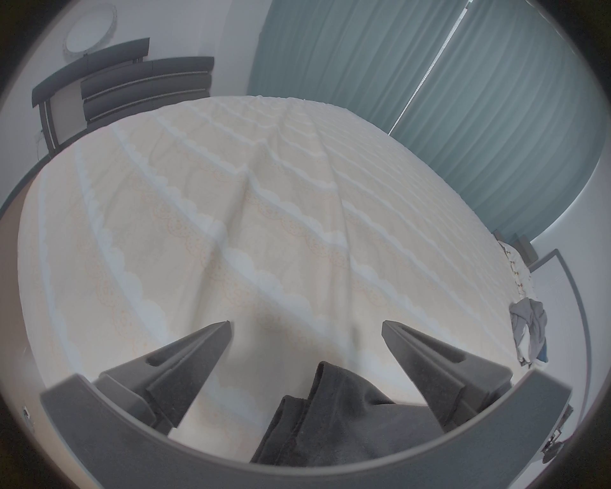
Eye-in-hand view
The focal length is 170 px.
### Which lies at a shorter distance from the camera: the spot at (351,308) or the spot at (280,128)?
[A] the spot at (280,128)
[B] the spot at (351,308)
[B]

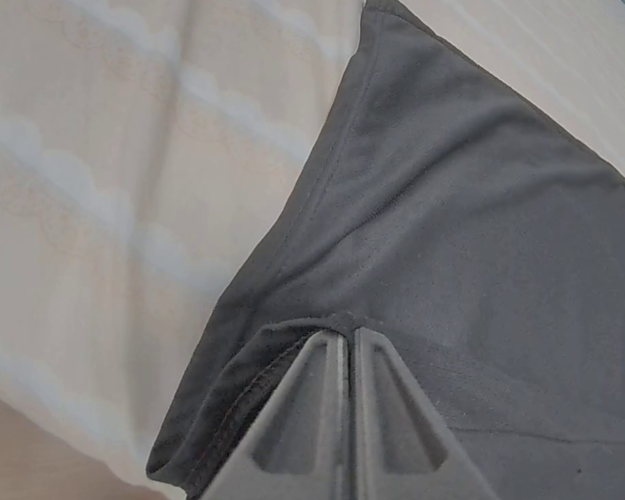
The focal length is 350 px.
### Which lies at a shorter distance from the camera: the spot at (593,61) or the spot at (195,64)?
[A] the spot at (195,64)
[B] the spot at (593,61)
[A]

